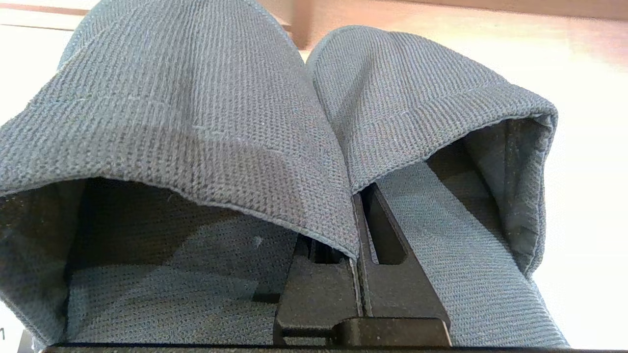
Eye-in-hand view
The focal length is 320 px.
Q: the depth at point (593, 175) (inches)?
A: 26.3 inches
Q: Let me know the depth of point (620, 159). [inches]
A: 26.7 inches
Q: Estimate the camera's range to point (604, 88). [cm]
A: 69.9 centimeters
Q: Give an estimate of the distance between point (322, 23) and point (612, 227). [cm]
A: 74.9 centimeters
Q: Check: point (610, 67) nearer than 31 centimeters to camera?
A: No
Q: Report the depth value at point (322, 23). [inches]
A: 26.5 inches
